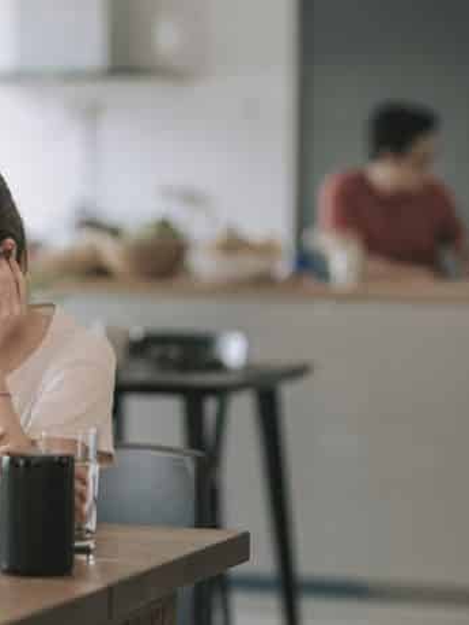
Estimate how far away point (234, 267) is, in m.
5.297
